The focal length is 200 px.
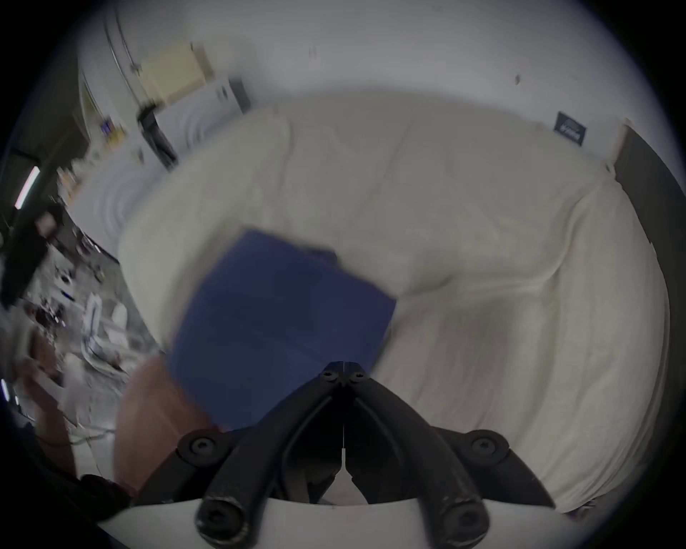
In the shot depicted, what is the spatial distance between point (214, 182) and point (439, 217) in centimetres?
50.0

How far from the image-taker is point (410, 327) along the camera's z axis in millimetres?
184

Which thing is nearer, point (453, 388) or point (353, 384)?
point (353, 384)

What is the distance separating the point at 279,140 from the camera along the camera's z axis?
438 mm

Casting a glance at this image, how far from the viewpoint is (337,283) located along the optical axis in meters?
0.200

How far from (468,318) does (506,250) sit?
4.26 inches

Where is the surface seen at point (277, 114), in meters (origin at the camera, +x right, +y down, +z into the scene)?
(-0.253, -0.622, 0.602)

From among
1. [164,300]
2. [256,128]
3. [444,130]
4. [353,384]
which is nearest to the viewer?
[353,384]

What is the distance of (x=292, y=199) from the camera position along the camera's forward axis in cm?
30.0

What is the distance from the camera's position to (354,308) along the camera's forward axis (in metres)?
0.190

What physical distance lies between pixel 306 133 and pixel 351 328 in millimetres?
482

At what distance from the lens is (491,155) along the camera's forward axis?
0.932ft

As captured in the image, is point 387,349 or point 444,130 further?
point 444,130

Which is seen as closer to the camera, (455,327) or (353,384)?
(353,384)

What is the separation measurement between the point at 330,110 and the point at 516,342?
718mm

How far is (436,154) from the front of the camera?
0.301 meters

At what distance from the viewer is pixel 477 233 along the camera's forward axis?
0.702 ft

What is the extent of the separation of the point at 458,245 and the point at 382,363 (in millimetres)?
158

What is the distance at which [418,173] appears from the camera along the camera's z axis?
28.1 centimetres

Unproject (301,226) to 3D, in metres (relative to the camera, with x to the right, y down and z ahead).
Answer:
(-0.057, -0.067, 0.268)

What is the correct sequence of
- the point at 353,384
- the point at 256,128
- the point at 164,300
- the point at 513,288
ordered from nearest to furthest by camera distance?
the point at 353,384, the point at 513,288, the point at 164,300, the point at 256,128

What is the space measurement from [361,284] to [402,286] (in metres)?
0.044

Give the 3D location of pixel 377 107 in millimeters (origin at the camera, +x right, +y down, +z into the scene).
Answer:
(104, -511, 476)
